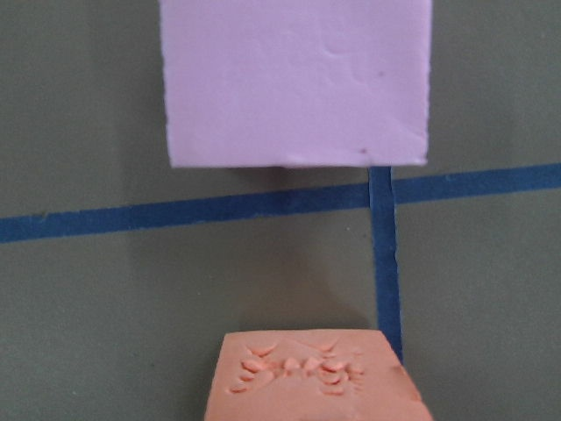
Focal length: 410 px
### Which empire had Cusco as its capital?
The Inca Empire

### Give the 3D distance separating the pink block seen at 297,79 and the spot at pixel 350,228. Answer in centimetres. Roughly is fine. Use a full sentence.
The distance from the pink block seen at 297,79 to the spot at pixel 350,228 is 8 centimetres.

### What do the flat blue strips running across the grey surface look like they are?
They look like strips of blue tape stuck to the surface.

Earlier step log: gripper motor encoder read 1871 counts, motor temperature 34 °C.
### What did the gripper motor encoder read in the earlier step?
It read 1871 counts.

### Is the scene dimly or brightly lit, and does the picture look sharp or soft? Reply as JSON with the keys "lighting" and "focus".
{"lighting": "dim", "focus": "soft"}

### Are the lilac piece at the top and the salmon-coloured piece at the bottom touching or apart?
They are apart, with a gap between them.

